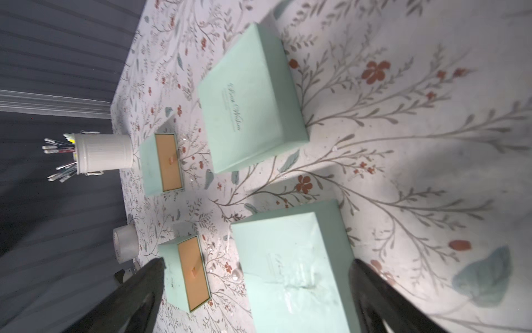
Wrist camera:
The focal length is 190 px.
fingertips to the box at pixel (248, 96) along approach axis (inches):
3.7
L/R offset to the box at pixel (248, 96) (inches):
left 0.4
